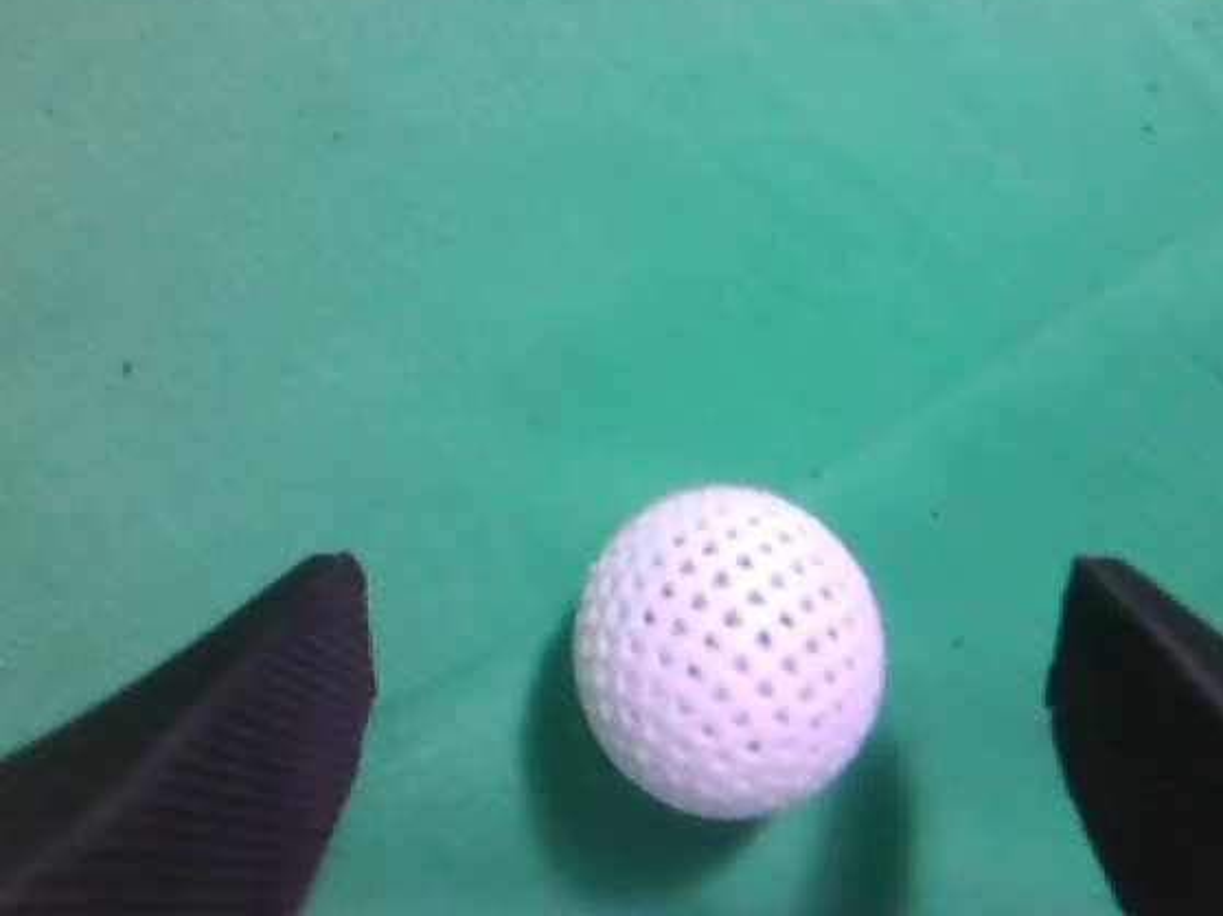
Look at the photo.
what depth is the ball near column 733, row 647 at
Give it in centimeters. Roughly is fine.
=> 12 cm.
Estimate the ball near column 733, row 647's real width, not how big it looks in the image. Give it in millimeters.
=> 39 mm.
